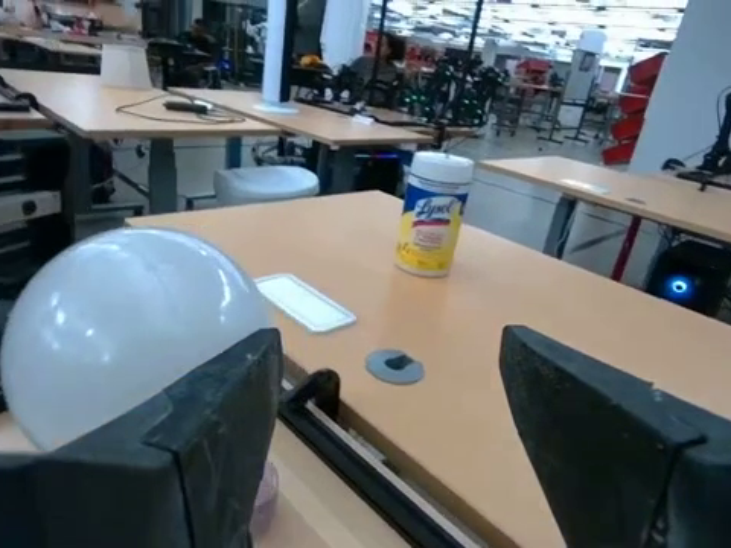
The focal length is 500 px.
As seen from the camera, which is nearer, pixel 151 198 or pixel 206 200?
pixel 151 198

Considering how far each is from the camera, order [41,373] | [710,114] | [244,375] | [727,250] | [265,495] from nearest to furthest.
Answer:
[244,375] < [41,373] < [265,495] < [727,250] < [710,114]

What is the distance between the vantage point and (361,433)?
527 mm

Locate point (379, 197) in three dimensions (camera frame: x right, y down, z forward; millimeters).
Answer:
(38, -216, 1388)

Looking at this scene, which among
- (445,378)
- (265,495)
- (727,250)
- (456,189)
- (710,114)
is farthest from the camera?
(710,114)

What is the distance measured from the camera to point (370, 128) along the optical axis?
9.211 ft

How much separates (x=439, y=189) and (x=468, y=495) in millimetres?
519

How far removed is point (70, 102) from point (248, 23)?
3.189 m

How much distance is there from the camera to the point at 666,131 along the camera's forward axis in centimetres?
490.4

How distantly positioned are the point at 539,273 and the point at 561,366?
0.973 m

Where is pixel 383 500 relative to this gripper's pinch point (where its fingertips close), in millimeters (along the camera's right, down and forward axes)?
(9, 171, 303)

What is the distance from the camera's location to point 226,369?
81 millimetres

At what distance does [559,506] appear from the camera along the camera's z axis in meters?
0.086

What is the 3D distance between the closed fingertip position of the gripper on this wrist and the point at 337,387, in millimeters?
439

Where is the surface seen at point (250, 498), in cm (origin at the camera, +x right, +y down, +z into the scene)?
(-2.0, 3.9, 8.4)

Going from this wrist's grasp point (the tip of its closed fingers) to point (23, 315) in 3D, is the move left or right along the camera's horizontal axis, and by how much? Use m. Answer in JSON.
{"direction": "left", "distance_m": 0.083}

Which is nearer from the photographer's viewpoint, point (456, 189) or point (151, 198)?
point (456, 189)

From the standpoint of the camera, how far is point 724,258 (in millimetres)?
2124

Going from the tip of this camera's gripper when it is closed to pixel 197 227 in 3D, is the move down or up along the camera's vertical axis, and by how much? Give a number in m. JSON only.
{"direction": "up", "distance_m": 0.111}

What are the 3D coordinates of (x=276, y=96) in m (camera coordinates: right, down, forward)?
(-0.525, -1.040, 2.851)

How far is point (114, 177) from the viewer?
3.246 meters

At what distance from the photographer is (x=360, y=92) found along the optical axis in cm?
362.6

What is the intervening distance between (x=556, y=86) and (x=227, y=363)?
6084 millimetres

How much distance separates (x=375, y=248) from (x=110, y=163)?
2.694m

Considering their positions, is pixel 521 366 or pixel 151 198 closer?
pixel 521 366

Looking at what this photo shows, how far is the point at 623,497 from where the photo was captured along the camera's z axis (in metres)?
0.069

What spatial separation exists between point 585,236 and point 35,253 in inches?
150.19
